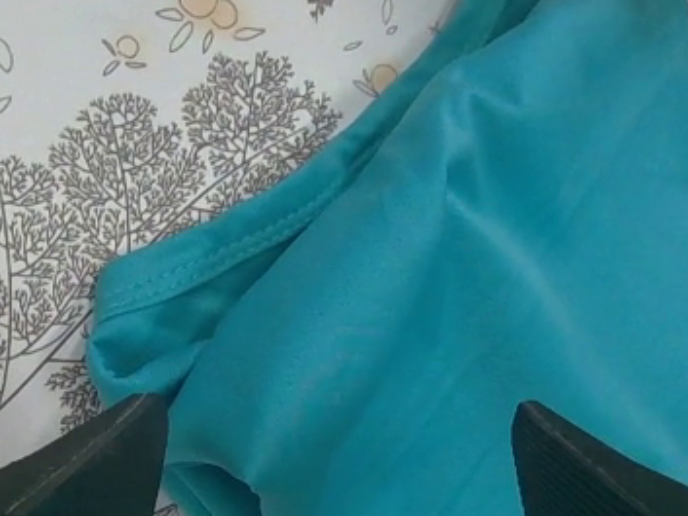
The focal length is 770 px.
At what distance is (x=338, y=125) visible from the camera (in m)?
0.224

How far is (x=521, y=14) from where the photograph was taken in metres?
0.248

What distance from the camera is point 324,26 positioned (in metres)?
0.224

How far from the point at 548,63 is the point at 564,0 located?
26 millimetres

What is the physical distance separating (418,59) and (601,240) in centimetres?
7.9

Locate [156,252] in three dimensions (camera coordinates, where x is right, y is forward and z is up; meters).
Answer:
(-0.045, 0.186, 0.001)

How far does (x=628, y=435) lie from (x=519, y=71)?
11.1 centimetres

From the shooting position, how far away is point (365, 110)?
0.751 ft

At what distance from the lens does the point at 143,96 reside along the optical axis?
0.194 metres

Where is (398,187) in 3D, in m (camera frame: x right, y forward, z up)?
(0.013, 0.186, 0.017)

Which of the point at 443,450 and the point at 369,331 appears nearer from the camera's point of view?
the point at 369,331

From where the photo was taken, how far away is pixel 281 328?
173 mm

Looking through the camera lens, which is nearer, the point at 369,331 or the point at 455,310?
the point at 369,331

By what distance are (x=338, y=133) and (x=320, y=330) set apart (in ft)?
0.234

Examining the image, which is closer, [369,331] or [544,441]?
[544,441]

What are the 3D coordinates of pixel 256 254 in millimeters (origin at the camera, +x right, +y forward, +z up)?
(-22, 194, 1)

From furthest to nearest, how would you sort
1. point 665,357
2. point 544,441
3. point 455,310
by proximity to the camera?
point 665,357
point 455,310
point 544,441

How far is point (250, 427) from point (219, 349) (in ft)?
0.069

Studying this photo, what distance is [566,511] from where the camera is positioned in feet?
0.360

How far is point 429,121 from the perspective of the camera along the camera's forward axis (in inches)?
7.58

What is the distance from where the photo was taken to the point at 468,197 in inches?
7.70

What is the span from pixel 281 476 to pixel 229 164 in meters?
0.083

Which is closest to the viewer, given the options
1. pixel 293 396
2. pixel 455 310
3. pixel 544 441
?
pixel 544 441
